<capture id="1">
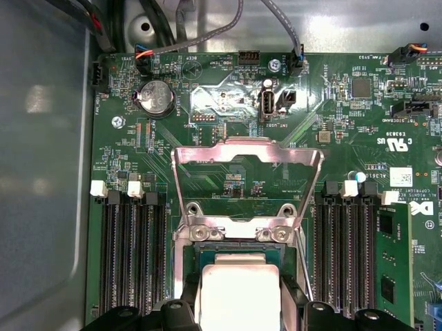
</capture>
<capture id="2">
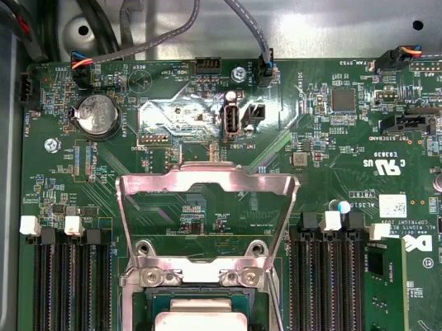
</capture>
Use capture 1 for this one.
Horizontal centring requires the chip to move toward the left.
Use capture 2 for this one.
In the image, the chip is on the right.
